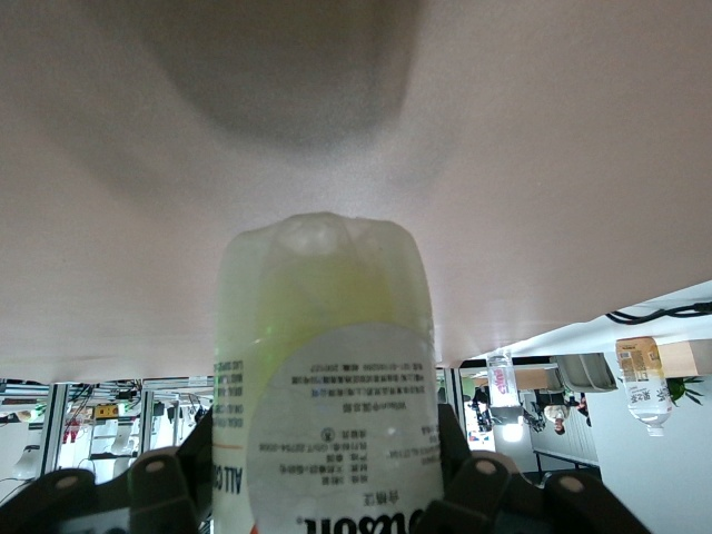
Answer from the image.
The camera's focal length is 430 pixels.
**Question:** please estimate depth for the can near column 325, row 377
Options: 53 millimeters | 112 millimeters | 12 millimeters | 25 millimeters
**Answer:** 112 millimeters

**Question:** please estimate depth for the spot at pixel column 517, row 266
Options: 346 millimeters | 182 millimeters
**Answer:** 346 millimeters

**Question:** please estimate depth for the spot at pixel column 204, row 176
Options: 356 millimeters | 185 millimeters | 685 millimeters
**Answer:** 185 millimeters

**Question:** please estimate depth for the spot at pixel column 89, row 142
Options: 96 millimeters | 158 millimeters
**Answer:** 158 millimeters

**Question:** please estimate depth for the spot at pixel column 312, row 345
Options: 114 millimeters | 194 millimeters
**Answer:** 114 millimeters

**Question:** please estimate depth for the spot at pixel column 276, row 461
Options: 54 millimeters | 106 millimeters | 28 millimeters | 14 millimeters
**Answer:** 106 millimeters

